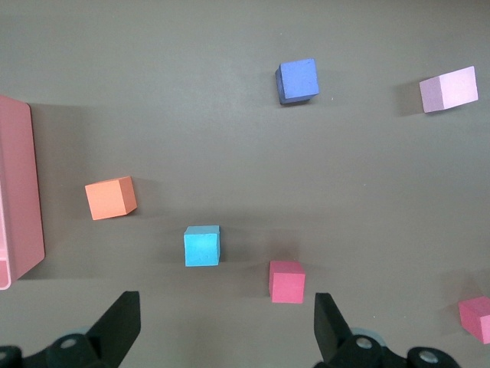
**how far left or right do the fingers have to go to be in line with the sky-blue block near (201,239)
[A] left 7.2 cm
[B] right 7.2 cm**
A

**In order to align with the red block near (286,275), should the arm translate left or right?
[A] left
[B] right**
B

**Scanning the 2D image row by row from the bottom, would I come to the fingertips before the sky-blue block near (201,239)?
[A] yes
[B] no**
A

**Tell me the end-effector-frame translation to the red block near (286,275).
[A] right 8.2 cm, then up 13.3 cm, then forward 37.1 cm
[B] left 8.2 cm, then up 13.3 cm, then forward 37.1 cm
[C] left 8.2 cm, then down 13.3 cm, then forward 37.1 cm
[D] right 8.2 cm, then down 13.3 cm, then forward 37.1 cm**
D

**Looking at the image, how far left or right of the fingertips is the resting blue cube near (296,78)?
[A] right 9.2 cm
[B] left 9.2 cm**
A

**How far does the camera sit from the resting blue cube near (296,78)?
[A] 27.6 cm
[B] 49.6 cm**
B

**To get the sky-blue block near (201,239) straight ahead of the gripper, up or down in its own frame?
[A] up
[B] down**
B

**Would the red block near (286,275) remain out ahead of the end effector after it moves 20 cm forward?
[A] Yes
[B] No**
A

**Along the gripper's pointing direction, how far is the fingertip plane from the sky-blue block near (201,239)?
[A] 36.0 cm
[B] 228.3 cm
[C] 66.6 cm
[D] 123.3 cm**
A

